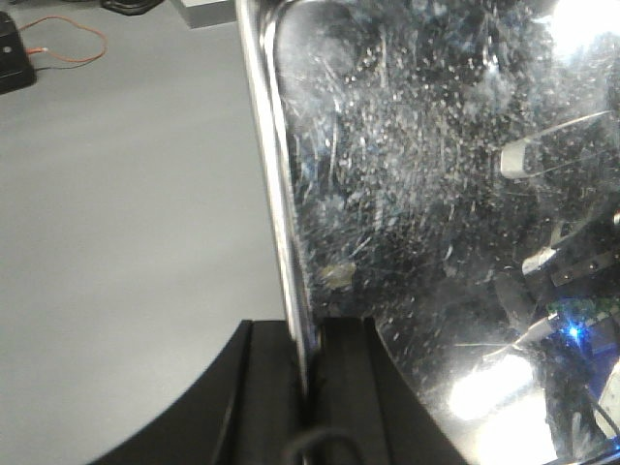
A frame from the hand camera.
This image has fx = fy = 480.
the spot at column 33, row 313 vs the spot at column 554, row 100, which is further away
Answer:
The spot at column 33, row 313
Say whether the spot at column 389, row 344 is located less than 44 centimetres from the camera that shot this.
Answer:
Yes
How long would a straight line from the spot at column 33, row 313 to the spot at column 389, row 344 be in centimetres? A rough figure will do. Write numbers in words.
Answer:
One hundred twenty-seven centimetres
